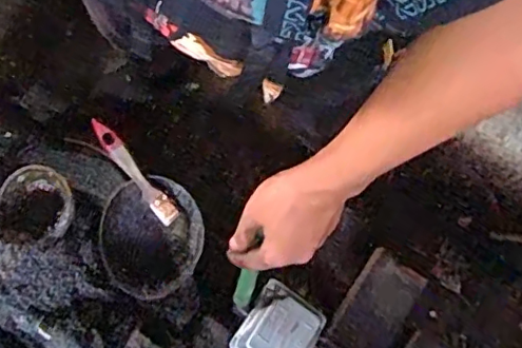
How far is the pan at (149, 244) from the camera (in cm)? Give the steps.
Edges: (150, 174), (150, 302)
True size across the line of sight ≈ 14.2 cm
Size in the image = 302 − 174 = 128 px
Focal length ≈ 590 px
Distance from the camera = focal length × true size ÷ size in the image = 590 × 14.2 ÷ 128 = 65.5 cm
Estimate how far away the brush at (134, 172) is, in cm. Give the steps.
Edges: (91, 120), (174, 221)
True size across the line of sight ≈ 14.4 cm
Size in the image = √((174 − 91)² + (221 − 120)²) = 131 px
Distance from the camera = focal length × true size ÷ size in the image = 590 × 14.4 ÷ 131 = 64.9 cm
